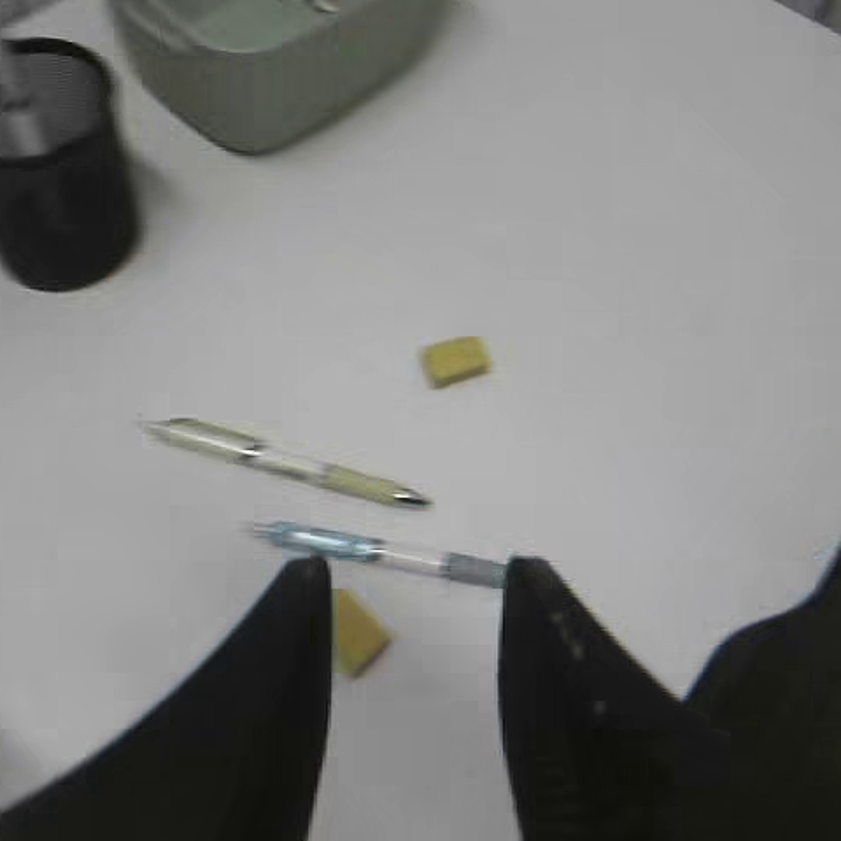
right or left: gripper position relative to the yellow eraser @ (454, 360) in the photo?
left
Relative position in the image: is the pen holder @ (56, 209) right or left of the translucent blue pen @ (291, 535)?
left
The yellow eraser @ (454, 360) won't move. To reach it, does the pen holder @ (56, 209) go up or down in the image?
down
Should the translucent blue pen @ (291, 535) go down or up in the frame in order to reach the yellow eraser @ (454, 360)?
up
